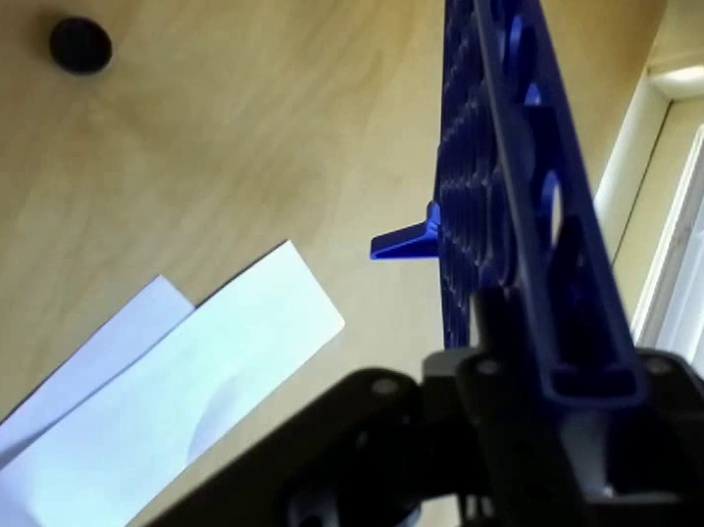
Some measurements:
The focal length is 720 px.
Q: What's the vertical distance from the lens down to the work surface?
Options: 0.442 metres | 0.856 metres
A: 0.442 metres
